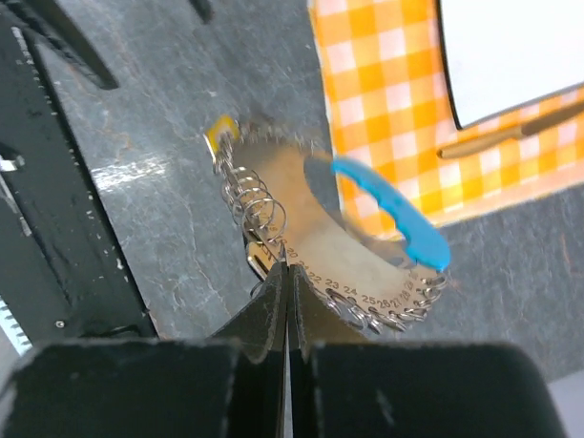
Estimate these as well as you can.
For the spot at pixel (408, 275) versus the spot at pixel (484, 174), the deeper object is the spot at pixel (484, 174).
In this image, the depth of the spot at pixel (582, 195) is roughly 48.3 cm.
Depth-wise, of the spot at pixel (47, 106) and the spot at pixel (416, 75), the nearer is the spot at pixel (47, 106).
The depth of the spot at pixel (496, 281) is 50.3 cm.
